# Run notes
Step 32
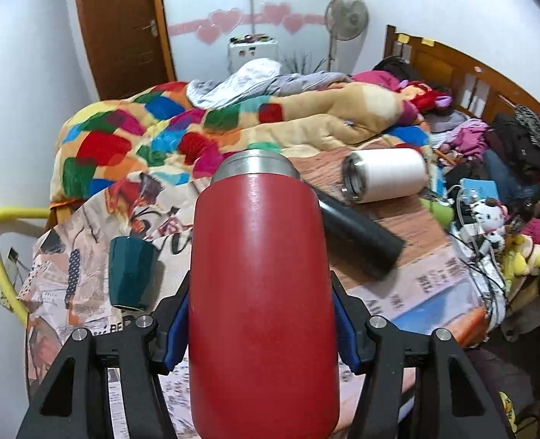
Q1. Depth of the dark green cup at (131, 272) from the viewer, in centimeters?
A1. 24.6 cm.

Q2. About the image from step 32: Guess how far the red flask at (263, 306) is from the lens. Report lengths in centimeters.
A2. 7.1 cm.

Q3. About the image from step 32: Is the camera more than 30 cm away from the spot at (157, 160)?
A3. Yep.

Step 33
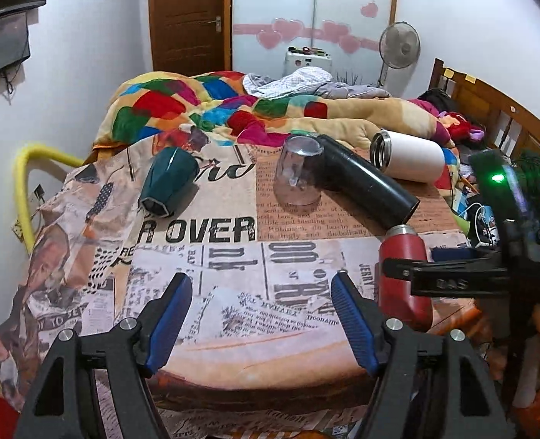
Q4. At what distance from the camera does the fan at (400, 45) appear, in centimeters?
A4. 121.6 cm.

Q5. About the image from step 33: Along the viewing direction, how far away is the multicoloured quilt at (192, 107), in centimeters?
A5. 71.9 cm.

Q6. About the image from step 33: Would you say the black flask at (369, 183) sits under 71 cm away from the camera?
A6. Yep.

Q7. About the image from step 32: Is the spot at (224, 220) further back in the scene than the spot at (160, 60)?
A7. Nope.

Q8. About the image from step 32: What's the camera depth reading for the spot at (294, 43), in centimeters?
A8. 167.9 cm.

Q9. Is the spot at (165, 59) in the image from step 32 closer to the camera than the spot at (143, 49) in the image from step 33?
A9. Yep.

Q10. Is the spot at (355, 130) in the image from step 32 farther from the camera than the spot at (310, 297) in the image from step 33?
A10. Yep.

